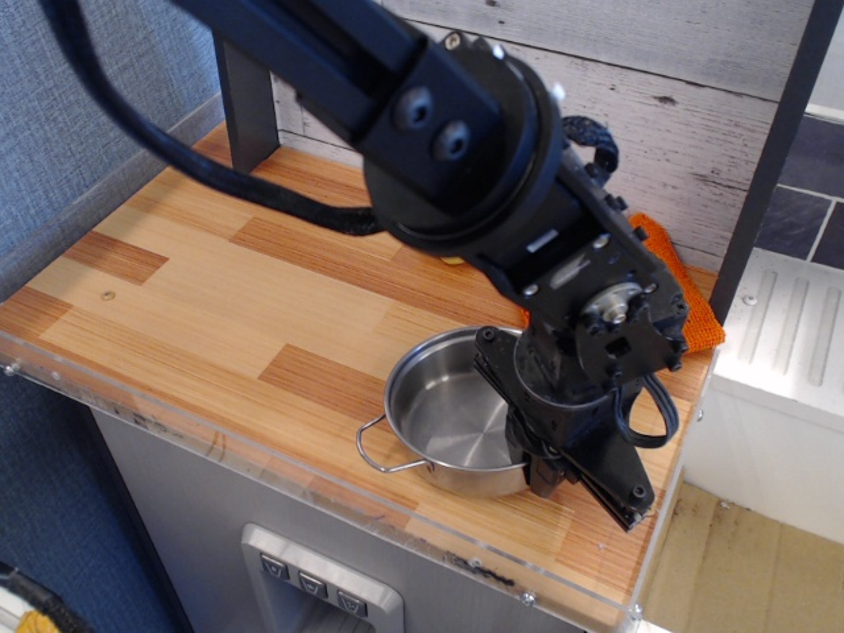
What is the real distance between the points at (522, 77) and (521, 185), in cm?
2.7
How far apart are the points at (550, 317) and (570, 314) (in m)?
0.006
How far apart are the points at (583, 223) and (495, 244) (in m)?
0.026
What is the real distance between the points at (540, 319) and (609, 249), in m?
0.031
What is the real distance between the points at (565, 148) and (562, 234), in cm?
2.6
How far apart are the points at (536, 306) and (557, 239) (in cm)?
2.1
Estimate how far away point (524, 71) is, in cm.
17.9
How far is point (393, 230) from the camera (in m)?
0.188
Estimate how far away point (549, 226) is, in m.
0.205
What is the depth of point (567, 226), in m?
0.208
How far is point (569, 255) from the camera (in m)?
0.210
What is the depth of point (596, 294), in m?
0.228
